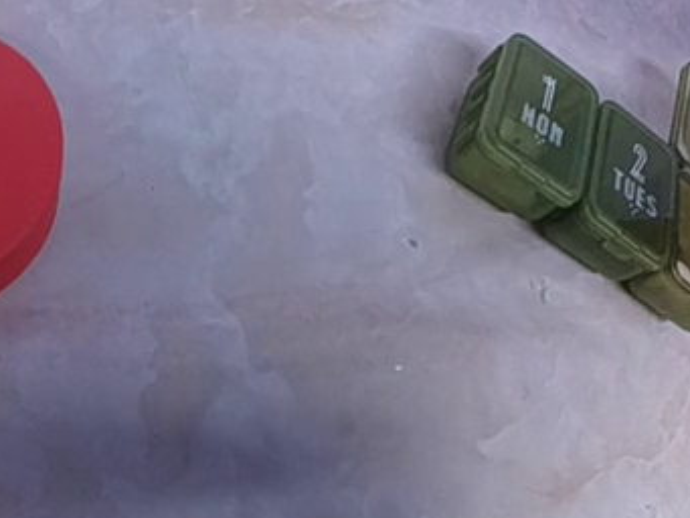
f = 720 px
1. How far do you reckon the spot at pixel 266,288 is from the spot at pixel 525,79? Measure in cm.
From the spot at pixel 266,288 to the spot at pixel 525,79 it is 7.7 cm.
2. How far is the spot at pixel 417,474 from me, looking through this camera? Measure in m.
The camera is separated from the spot at pixel 417,474 by 0.141 m.
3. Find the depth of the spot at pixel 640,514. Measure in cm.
In camera coordinates, the spot at pixel 640,514 has a depth of 16.3 cm.
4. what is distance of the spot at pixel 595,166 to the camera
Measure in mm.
The distance between the lens and the spot at pixel 595,166 is 160 mm.
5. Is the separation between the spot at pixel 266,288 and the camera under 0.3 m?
yes
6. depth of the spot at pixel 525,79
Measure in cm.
Seen from the camera, the spot at pixel 525,79 lies at a depth of 16.0 cm.
